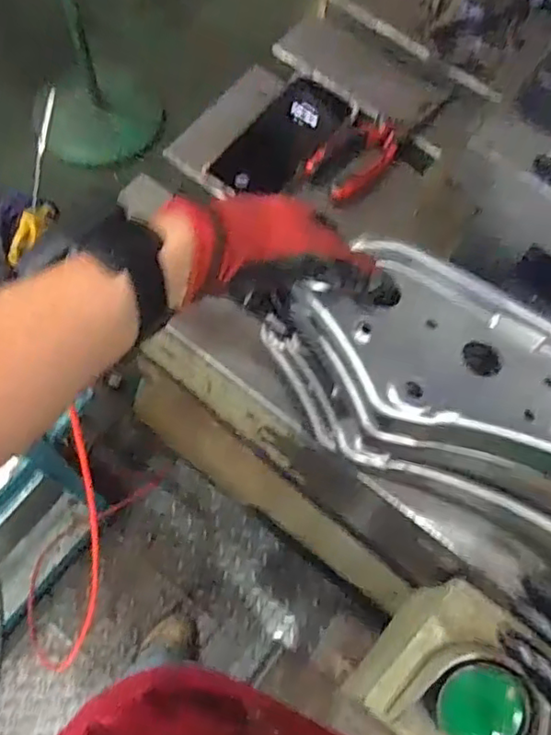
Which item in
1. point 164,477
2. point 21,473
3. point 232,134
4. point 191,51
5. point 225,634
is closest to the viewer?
point 232,134

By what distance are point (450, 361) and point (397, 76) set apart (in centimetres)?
44.4

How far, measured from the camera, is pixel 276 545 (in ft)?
4.145

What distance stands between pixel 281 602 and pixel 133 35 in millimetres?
2230

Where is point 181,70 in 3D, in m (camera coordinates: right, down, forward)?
(-0.388, -1.192, 2.545)

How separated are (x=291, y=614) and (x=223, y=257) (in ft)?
3.426

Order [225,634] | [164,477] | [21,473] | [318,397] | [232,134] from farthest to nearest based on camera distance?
[164,477] > [225,634] > [21,473] > [232,134] > [318,397]

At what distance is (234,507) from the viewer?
1.285 m

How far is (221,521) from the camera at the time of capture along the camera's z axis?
1.279 m

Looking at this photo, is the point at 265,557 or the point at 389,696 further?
the point at 265,557

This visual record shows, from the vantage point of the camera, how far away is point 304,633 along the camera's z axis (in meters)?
1.231

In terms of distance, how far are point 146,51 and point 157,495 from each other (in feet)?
6.430

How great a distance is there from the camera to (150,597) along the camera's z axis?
46.77 inches

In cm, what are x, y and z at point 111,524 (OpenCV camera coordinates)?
(-35.5, 34.2, 125.2)

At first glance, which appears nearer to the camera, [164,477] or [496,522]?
[496,522]

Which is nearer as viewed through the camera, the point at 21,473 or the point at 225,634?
the point at 21,473

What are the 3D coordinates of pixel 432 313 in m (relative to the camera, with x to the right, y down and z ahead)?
(0.101, -0.034, 0.404)

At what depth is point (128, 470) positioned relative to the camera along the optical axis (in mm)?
1515

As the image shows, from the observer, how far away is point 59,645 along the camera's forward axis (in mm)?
1148

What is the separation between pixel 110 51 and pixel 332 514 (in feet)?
7.772

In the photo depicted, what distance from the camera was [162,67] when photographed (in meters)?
2.529

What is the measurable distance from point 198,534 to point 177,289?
1023 millimetres

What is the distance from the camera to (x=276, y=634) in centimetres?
118.3
